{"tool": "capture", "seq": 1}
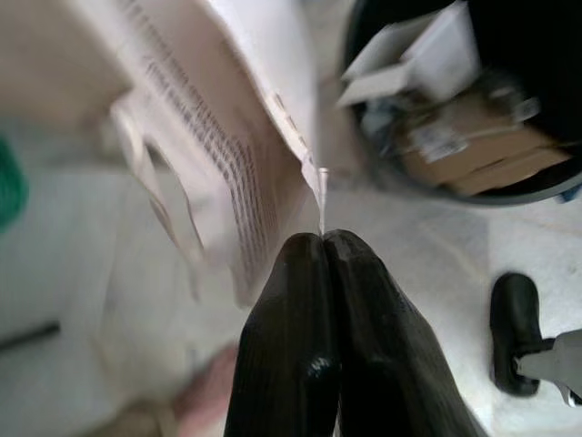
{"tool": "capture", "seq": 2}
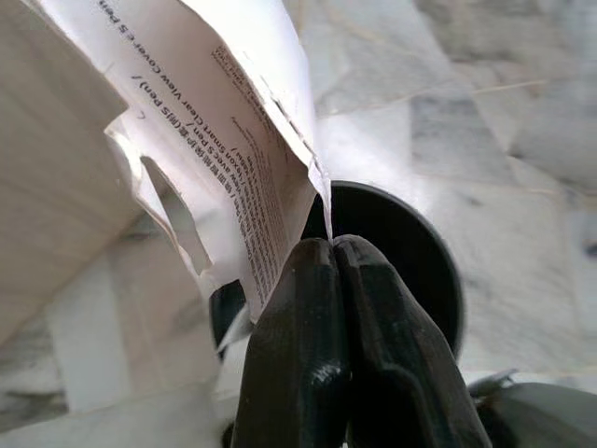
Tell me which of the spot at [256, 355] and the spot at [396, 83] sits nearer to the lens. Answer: the spot at [256, 355]
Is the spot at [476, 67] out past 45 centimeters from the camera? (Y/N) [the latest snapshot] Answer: Y
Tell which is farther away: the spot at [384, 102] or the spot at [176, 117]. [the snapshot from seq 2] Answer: the spot at [384, 102]
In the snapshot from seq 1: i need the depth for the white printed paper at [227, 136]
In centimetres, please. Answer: 11.8 centimeters
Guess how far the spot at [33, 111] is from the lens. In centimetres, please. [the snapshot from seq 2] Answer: 37.3 centimeters
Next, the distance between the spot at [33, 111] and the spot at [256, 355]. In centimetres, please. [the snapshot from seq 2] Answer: 42.8 centimeters
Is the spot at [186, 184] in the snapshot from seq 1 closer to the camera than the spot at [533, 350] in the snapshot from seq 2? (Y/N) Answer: Y
